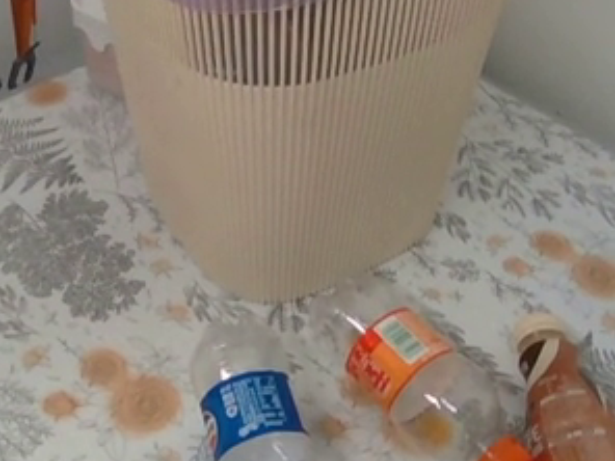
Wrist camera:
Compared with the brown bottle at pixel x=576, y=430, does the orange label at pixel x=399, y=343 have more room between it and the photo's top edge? no
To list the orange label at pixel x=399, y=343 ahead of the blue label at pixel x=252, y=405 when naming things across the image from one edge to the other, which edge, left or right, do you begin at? right
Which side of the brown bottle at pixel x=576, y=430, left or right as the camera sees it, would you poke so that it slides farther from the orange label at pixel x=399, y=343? left
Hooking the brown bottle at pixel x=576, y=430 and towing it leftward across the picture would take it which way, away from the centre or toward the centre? toward the centre
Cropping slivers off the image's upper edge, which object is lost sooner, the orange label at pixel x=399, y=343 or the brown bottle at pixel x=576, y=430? the orange label
